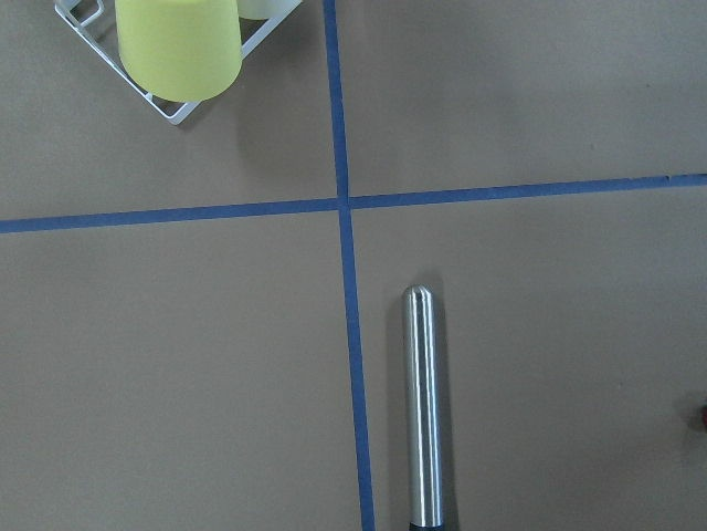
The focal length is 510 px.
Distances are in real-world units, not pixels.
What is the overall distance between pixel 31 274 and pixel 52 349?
6.0cm

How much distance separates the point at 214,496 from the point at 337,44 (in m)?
0.368

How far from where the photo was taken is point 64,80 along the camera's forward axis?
1.346ft

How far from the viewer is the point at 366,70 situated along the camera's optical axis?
41.9 centimetres

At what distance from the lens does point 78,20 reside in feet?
1.342

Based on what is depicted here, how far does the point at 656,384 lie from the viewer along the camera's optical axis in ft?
1.332

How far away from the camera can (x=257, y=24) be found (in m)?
0.414

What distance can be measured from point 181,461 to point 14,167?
0.265m

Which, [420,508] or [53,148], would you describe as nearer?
[420,508]

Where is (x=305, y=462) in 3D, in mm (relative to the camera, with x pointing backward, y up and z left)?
(-393, -148, 37)

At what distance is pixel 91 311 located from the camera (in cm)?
39.7

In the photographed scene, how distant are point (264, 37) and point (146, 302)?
9.12 inches

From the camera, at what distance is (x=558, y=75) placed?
42.4cm

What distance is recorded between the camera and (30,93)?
0.409 m

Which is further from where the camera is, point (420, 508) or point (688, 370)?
point (688, 370)

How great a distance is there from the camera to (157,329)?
397 mm

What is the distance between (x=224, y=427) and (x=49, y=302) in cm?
16.7

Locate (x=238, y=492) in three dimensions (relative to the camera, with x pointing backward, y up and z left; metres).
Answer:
(-0.390, -0.170, 0.088)

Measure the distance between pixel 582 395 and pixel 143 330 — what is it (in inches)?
13.64

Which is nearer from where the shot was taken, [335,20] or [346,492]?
[346,492]

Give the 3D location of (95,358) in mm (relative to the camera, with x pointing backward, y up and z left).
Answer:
(-394, -69, 198)
